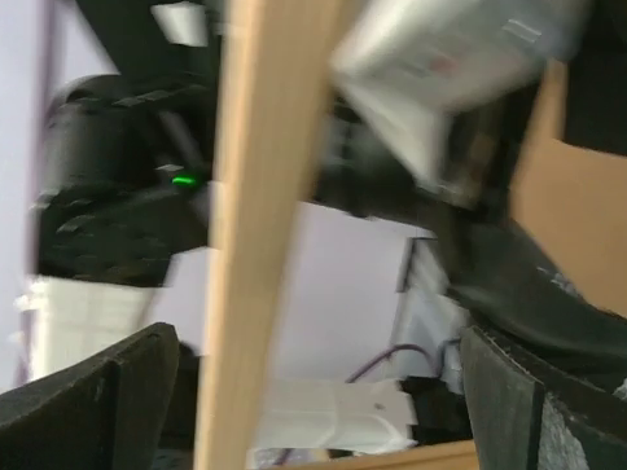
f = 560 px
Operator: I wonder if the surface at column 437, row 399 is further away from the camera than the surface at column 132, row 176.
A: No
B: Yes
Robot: B
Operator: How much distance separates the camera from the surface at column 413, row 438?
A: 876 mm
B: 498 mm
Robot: B
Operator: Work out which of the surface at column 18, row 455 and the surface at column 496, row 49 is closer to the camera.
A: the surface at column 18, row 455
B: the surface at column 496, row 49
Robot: A
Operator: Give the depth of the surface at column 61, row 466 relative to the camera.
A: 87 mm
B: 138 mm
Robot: A
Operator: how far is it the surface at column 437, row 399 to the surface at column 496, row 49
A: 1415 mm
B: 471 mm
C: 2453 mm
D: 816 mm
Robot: B
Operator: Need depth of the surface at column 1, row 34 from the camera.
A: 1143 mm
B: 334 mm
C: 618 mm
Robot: C
